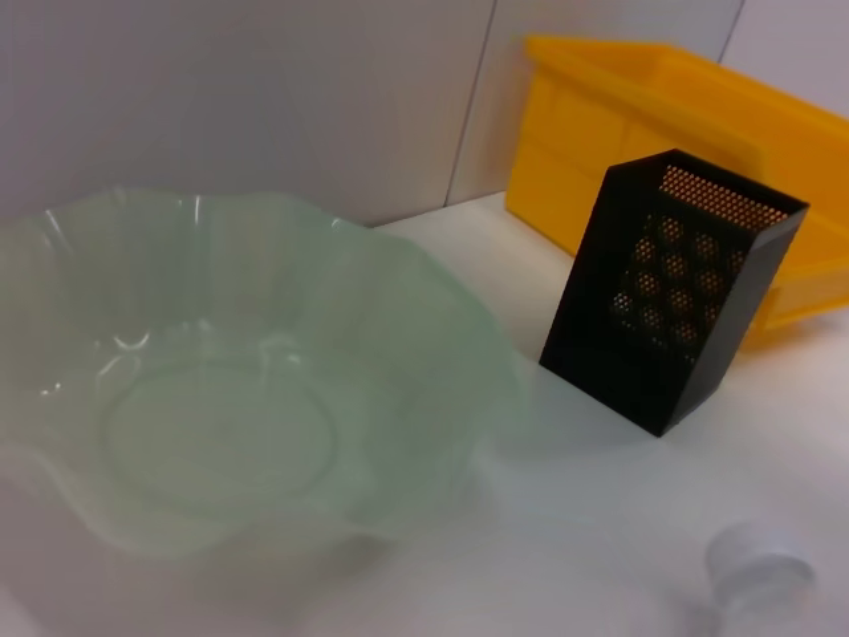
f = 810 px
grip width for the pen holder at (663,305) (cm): 9.3
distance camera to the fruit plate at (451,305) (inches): 13.9
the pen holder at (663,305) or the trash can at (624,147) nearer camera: pen holder
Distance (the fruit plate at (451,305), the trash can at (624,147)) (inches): 7.4
